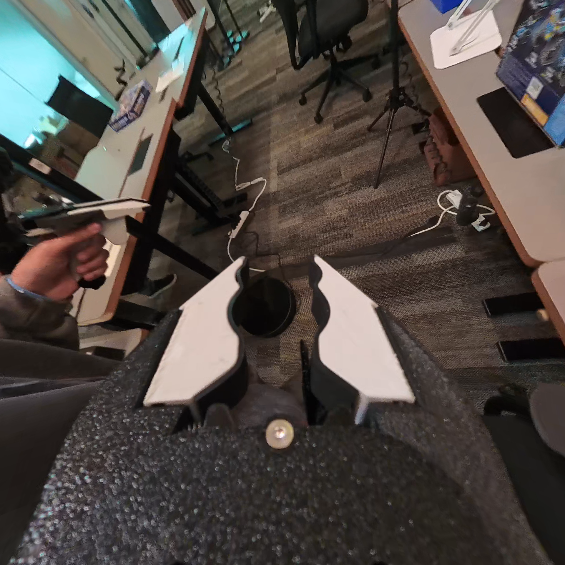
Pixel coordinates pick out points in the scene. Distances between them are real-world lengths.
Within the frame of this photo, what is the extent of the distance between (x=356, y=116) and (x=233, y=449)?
2.300 m

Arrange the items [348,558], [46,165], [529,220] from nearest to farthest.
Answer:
[348,558] → [529,220] → [46,165]

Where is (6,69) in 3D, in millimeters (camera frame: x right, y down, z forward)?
(-2902, -2239, 2496)

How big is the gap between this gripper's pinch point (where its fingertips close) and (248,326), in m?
1.330

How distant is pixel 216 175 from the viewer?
7.826 feet

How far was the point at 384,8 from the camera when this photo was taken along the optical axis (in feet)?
7.283

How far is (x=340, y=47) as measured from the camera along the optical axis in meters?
2.254

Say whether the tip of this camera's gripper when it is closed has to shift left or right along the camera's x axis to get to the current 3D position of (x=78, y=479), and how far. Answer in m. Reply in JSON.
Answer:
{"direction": "left", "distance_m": 0.041}

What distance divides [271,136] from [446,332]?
2142 mm

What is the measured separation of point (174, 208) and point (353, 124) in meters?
1.851

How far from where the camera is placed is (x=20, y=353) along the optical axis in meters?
0.260

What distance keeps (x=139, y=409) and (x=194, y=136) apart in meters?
3.593

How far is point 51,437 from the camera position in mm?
170

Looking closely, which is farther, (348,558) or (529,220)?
(529,220)

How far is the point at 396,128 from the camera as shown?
162.3 cm

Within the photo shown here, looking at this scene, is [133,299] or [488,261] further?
[133,299]

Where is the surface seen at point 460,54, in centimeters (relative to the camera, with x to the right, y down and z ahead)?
(56.5, -72.4, 75.2)

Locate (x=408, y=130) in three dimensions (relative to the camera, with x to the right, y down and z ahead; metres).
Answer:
(0.839, -1.010, 1.573)

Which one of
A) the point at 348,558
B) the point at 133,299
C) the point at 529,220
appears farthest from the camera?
the point at 133,299

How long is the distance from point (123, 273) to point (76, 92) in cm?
217.5

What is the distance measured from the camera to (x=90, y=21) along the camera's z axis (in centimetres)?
342.9

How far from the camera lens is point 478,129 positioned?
25.03 inches

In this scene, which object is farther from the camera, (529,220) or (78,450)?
(529,220)

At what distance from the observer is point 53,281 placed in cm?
32.7

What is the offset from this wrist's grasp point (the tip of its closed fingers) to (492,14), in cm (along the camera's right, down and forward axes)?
(67.3, -84.4, 60.8)

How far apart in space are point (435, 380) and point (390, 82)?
2.473 metres

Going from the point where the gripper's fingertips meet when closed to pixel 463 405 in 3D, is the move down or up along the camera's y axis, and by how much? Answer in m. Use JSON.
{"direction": "down", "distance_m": 0.047}
